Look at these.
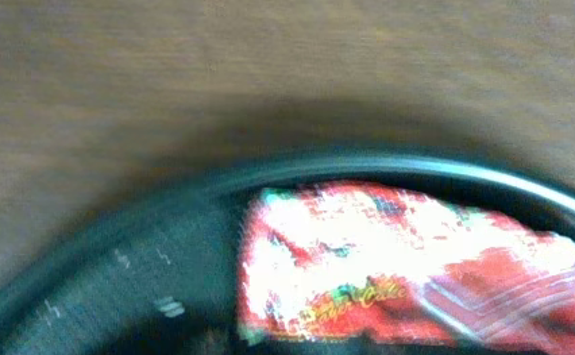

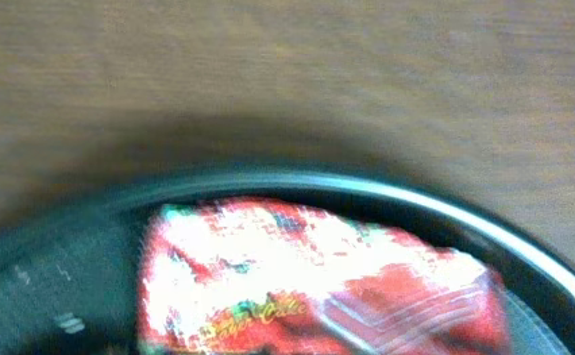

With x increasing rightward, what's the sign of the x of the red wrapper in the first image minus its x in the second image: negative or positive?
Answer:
Positive
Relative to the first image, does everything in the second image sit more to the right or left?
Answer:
Left
